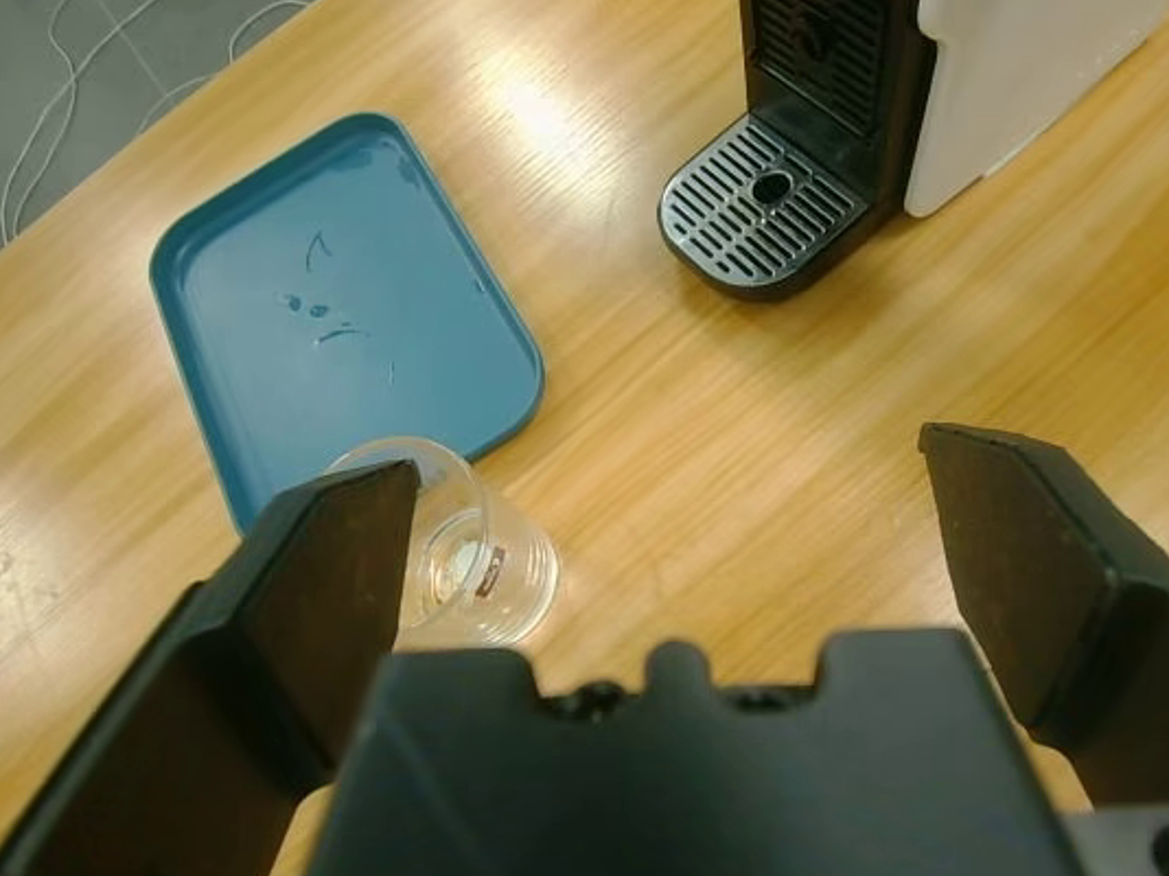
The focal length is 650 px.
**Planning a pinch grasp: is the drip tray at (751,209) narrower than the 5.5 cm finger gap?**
no

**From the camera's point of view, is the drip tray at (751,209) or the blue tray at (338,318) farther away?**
blue tray

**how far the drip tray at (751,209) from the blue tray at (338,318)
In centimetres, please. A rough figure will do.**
23

